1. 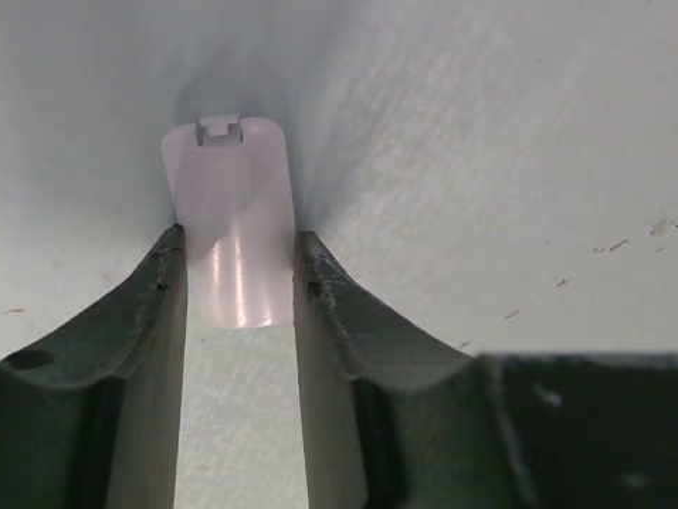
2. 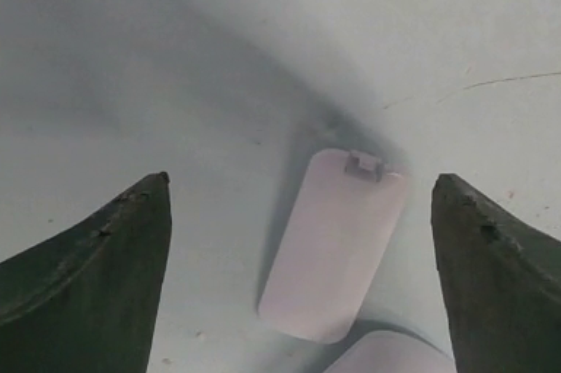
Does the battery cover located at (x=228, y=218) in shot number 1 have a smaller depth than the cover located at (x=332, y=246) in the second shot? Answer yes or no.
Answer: yes
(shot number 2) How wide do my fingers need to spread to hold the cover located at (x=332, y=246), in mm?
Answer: approx. 28 mm
